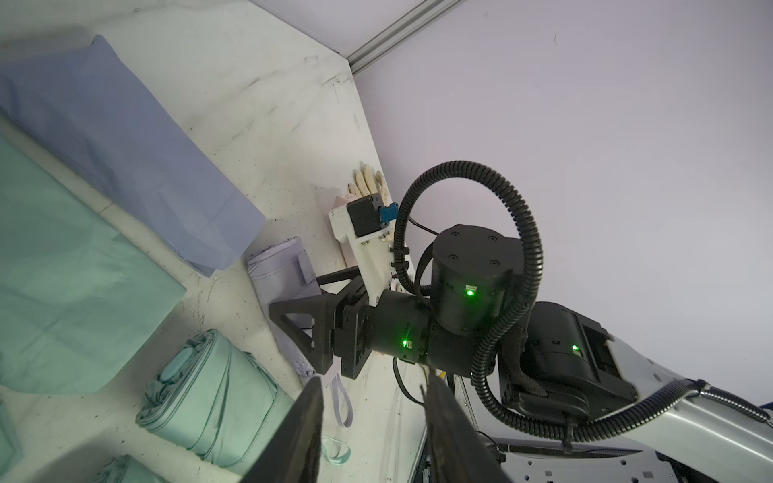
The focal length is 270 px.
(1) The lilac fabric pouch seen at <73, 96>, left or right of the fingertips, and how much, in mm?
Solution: 203 mm left
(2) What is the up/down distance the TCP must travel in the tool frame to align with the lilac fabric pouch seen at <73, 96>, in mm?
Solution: 86 mm up
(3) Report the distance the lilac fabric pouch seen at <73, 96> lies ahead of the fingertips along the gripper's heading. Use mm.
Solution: Approx. 137 mm
